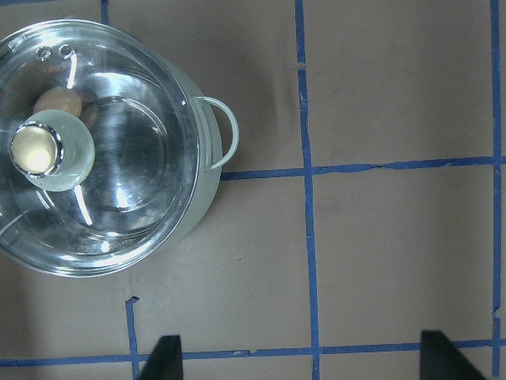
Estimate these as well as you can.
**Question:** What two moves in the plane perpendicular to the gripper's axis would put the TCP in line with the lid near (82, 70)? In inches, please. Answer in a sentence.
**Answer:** To line the gripper up with the lid near (82, 70) in its own frame, it should move 8.5in to the left and 6.7in up.

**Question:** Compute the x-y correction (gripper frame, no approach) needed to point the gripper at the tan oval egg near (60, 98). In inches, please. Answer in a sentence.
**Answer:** The sideways and vertical offset from the gripper's axis to the tan oval egg near (60, 98) is 9.6in to the left and 5.5in up.

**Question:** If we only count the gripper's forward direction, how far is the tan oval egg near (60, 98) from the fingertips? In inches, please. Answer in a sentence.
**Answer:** The axial distance from the jaws to the tan oval egg near (60, 98) is 11.3in.

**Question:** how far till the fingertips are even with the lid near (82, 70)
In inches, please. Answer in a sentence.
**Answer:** To be level with the lid near (82, 70), the gripper must still advance 11.1in.

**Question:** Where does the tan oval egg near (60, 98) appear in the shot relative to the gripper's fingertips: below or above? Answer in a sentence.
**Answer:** In the shot, the tan oval egg near (60, 98) is above the gripper's fingertips.

